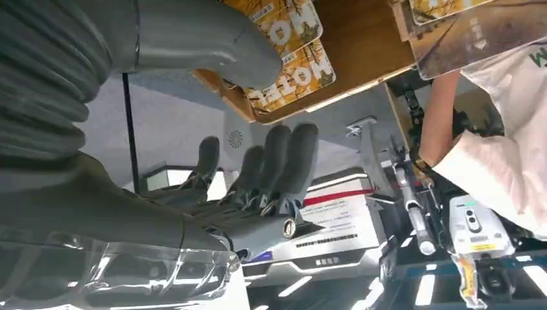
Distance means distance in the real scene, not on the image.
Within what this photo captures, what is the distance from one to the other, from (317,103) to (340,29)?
45 millimetres

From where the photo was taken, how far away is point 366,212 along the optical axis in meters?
6.043

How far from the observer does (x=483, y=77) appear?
72.4 cm

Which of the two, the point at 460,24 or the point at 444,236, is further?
the point at 444,236

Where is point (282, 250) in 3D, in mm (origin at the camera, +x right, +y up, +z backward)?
(203, -2113, -6331)

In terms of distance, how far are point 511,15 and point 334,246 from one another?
21.177 ft

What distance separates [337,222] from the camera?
20.156 ft

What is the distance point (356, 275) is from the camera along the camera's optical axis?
5.979 m

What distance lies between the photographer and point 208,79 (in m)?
0.156

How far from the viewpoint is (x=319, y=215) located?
622.7cm

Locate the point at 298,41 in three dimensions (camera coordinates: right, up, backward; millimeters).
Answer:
(11, 50, -120)

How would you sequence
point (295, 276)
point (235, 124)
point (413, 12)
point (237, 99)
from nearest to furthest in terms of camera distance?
point (413, 12), point (237, 99), point (235, 124), point (295, 276)

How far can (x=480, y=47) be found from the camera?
0.129m

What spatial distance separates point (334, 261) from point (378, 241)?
3.431 feet

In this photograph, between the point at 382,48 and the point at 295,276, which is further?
the point at 295,276

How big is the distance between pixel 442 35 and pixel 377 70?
0.108ft

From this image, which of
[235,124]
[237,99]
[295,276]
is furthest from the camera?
[295,276]

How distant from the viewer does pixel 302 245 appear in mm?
6257

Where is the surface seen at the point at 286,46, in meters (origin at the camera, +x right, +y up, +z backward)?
(0.006, 0.049, -0.123)

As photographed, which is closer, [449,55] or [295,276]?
[449,55]

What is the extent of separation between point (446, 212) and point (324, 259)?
4.843 metres

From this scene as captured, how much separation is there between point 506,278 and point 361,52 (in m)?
2.128

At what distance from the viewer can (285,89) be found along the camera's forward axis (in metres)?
0.166
